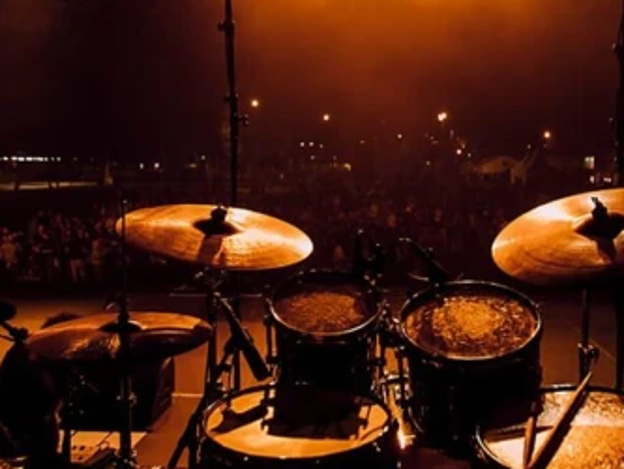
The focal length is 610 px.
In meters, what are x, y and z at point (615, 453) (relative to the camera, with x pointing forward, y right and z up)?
(2.08, 1.05, -0.75)

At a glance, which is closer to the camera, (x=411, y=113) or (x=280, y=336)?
(x=280, y=336)

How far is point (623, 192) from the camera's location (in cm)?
309

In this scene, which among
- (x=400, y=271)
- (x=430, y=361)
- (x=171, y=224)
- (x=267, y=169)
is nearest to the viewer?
(x=430, y=361)

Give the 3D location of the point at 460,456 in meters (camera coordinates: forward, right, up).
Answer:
(2.82, 0.68, -1.00)

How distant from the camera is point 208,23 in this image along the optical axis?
1346cm

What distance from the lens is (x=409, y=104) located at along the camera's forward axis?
24526mm

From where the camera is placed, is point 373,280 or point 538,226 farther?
point 373,280

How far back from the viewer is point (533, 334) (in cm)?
276

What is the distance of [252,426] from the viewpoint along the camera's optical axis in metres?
2.69

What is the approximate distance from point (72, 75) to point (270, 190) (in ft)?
61.2

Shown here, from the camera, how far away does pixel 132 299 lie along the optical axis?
33.0 ft

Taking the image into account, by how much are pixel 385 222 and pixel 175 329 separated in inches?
416

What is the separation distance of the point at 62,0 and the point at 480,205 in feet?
35.2

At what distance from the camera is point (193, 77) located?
17241 mm

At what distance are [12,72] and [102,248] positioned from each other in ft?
25.4

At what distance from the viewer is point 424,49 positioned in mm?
14936

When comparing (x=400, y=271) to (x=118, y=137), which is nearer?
(x=400, y=271)

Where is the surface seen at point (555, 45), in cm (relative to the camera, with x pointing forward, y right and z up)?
(1329, 568, 437)

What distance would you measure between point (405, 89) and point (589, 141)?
259 inches

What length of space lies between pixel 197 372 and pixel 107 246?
19.8 ft

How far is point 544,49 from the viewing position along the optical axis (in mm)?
13550

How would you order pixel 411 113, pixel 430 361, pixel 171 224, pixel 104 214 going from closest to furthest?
pixel 430 361, pixel 171 224, pixel 104 214, pixel 411 113
